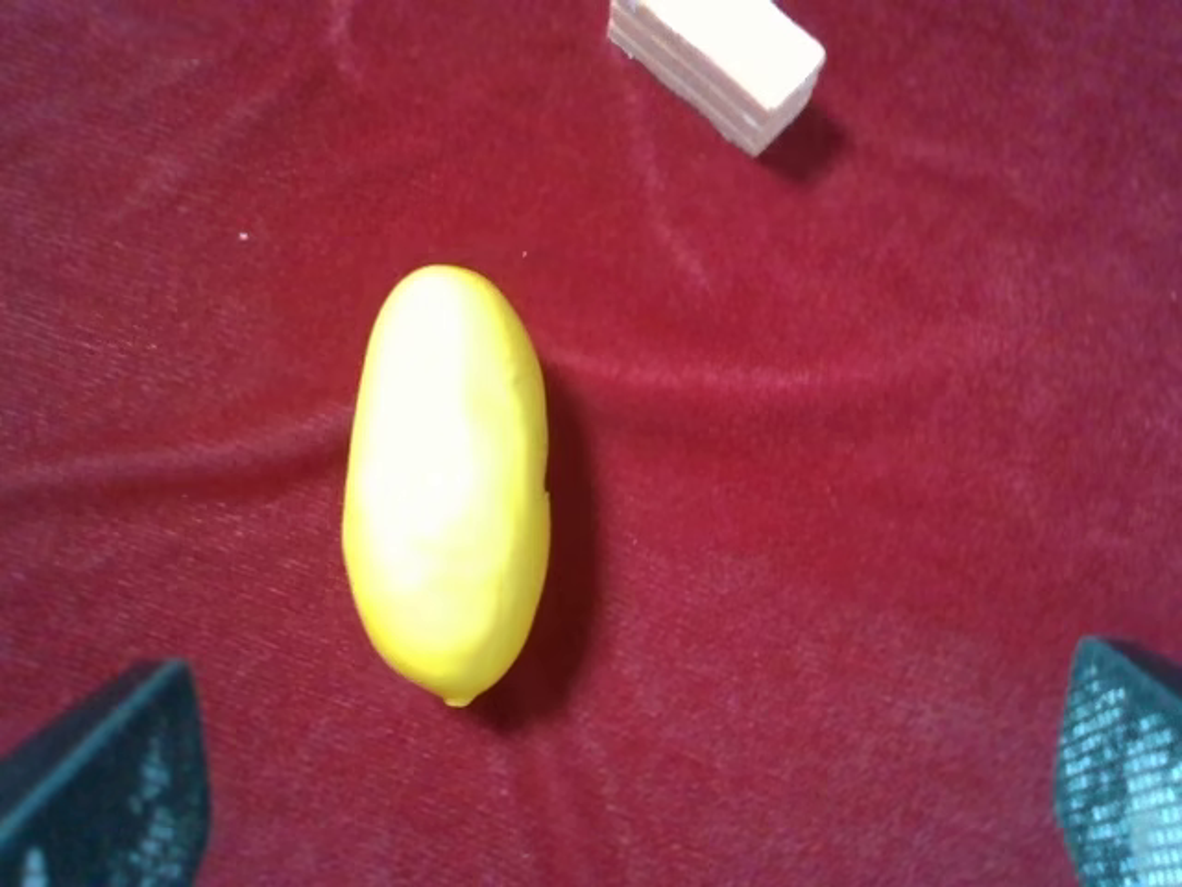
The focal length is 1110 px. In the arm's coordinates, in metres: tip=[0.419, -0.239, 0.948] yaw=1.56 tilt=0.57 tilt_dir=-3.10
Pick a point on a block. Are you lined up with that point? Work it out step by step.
Block: pixel (732, 56)
Where the gripper would land: (628, 679)
Offset right in the image ~ 0.033 m
Offset up in the image ~ 0.186 m
Image right, in the arm's axes = (cos(yaw), sin(yaw)) = (cos(1.56), sin(1.56)) = (0.011, 1.000)
Image up, in the arm's axes = (-sin(yaw), cos(yaw)) = (-1.000, 0.011)
Move = offset right * image right + offset up * image up = 0.033 * (0.011, 1.000) + 0.186 * (-1.000, 0.011) = (-0.186, 0.035) m
New position = tip + move = (0.419, -0.239) + (-0.186, 0.035) = (0.233, -0.204) m
Distance to move = sqrt((-0.186)**2 + 0.035**2) = 0.189 m
Lined up (within 0.02 m)? 0.189 >= 0.02, so no
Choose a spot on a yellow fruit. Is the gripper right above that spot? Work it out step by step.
Yellow fruit: pixel (446, 527)
Where the gripper would land: (628, 679)
Offset right in the image ~ -0.047 m
Offset up in the image ~ 0.040 m
Image right, in the arm's axes = (cos(yaw), sin(yaw)) = (cos(1.56), sin(1.56)) = (0.011, 1.000)
Image up, in the arm's axes = (-sin(yaw), cos(yaw)) = (-1.000, 0.011)
Move = offset right * image right + offset up * image up = -0.047 * (0.011, 1.000) + 0.040 * (-1.000, 0.011) = (-0.041, -0.047) m
New position = tip + move = (0.419, -0.239) + (-0.041, -0.047) = (0.378, -0.286) m
Distance to move = sqrt((-0.041)**2 + (-0.047)**2) = 0.062 m
Lined up (within 0.02 m)? 0.062 >= 0.02, so no
